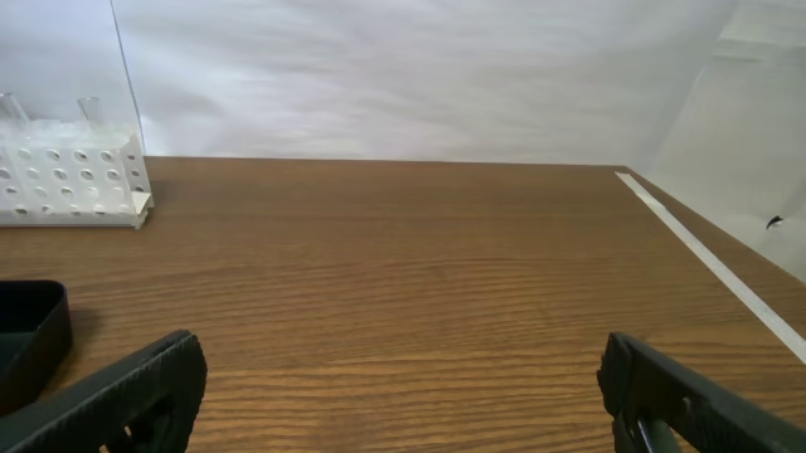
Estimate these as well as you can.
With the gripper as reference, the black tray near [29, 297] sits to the left.
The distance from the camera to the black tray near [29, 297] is two hundred eighty-six millimetres.
